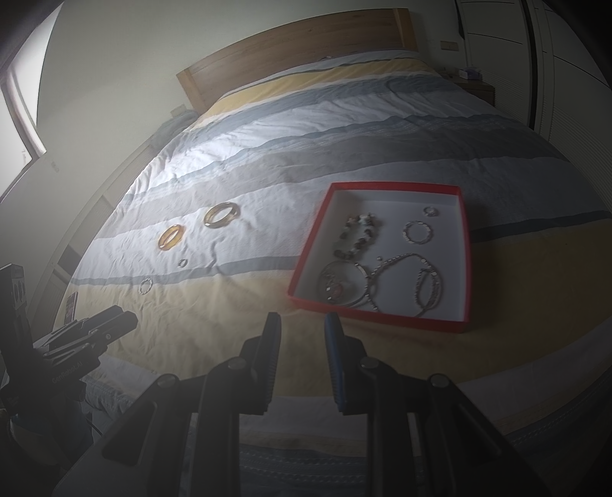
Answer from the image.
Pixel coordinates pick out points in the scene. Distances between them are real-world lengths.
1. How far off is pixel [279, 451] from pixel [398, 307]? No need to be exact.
8 inches.
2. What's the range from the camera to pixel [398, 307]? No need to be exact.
10 inches.
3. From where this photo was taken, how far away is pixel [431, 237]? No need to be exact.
11 inches.
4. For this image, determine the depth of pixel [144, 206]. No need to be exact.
27 inches.
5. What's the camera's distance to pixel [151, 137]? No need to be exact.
62 inches.
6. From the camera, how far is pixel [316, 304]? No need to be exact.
10 inches.
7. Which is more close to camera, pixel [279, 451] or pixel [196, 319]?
Pixel [279, 451].
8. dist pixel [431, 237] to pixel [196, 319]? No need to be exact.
14 inches.
